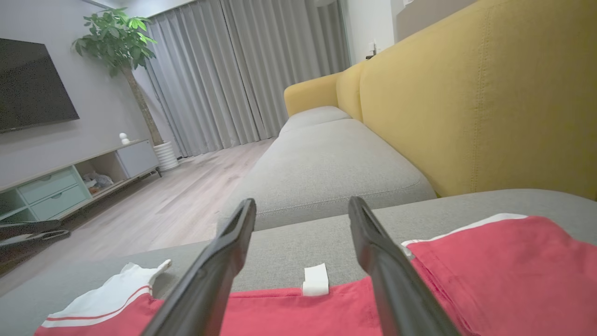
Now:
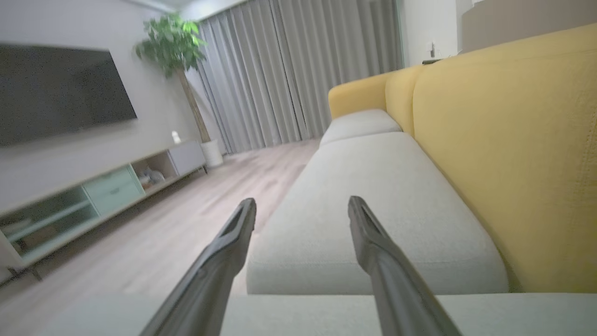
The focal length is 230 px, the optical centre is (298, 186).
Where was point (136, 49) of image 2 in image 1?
[76, 45]
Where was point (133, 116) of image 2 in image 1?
[75, 117]
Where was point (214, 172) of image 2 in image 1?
[169, 175]
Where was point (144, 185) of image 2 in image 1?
[91, 190]
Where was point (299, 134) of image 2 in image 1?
[258, 134]
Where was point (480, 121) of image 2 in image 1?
[409, 86]
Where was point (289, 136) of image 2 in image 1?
[247, 137]
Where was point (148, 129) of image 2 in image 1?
[92, 131]
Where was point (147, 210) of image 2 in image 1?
[95, 216]
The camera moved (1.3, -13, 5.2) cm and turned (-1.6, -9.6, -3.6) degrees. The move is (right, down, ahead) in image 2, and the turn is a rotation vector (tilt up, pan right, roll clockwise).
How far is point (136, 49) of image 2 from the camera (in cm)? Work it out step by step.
Same point in image 1: (76, 45)
Lens distortion: too large to triangulate
Depth ≈ 258.6 cm
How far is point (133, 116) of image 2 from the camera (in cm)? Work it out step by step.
Same point in image 1: (75, 117)
Lens distortion: too large to triangulate
Depth ≈ 240.9 cm
